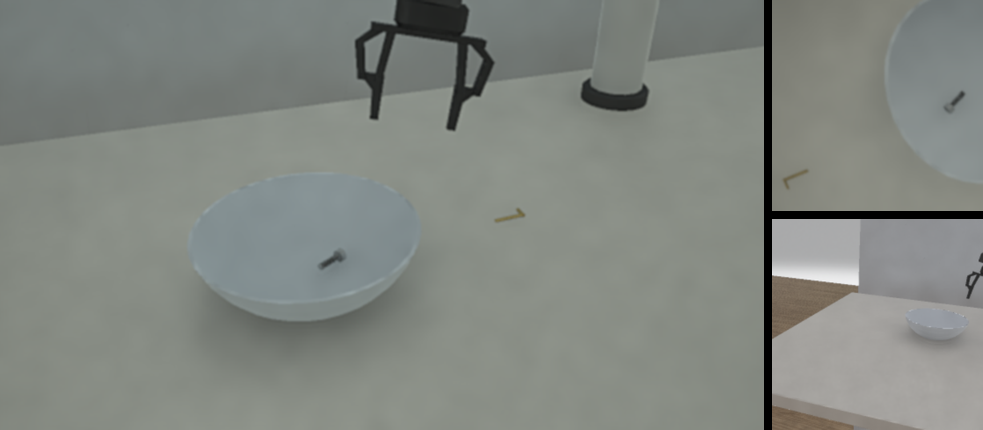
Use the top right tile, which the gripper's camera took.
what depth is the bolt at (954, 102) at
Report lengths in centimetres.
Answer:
21.7 centimetres.
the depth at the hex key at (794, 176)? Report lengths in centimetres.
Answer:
Close to 21.7 centimetres.
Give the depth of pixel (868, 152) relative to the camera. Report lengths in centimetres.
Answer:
22.4 centimetres, roughly.
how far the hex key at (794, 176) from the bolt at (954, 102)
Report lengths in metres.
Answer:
Somewhere around 0.187 metres.
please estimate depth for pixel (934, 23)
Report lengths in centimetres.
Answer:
It's roughly 20.7 centimetres from the lens.
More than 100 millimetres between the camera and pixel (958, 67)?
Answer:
yes
